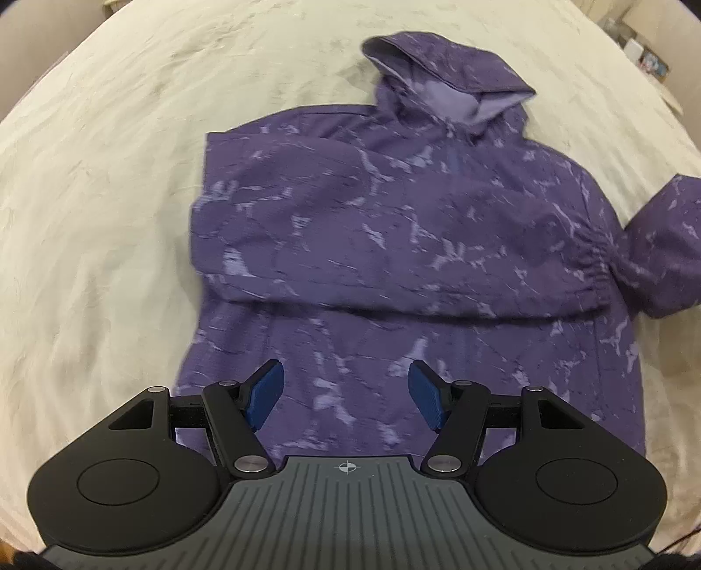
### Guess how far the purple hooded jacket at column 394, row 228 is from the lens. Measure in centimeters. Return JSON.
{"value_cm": 27.2}

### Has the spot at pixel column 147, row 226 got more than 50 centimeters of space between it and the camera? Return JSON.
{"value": false}

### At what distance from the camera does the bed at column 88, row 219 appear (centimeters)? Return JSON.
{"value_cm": 25.1}

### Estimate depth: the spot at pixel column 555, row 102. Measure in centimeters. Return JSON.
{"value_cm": 37.7}

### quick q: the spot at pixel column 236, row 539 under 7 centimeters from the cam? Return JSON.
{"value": true}

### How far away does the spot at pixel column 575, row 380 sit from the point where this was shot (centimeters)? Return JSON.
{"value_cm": 22.5}

